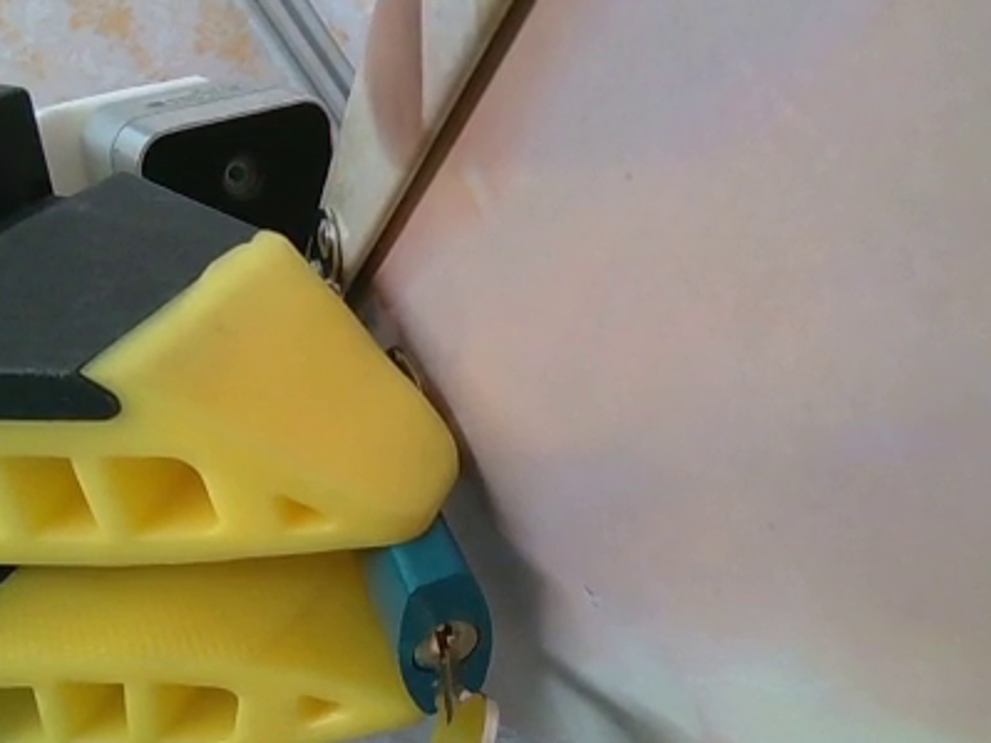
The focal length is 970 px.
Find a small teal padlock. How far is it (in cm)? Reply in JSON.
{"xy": [435, 595], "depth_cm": 10.5}
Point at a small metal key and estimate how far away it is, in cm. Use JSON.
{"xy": [443, 669], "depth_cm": 10.5}
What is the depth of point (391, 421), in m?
0.111
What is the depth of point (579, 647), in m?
0.109
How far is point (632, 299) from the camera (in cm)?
7.2
